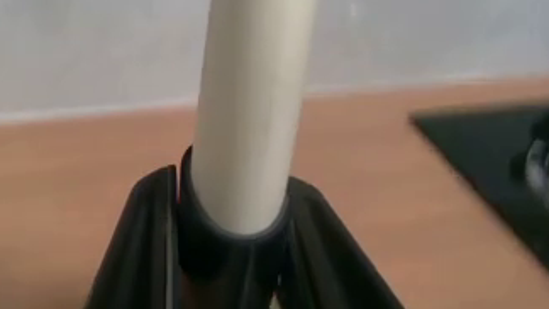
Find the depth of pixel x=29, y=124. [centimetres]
59.8 centimetres.
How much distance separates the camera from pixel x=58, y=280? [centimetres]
43.3 centimetres.
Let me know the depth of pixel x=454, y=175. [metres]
0.603 metres.
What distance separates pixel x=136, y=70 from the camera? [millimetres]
654 millimetres.
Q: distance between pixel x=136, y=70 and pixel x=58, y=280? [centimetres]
30.3 centimetres.
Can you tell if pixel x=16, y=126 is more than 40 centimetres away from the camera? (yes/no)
Yes.
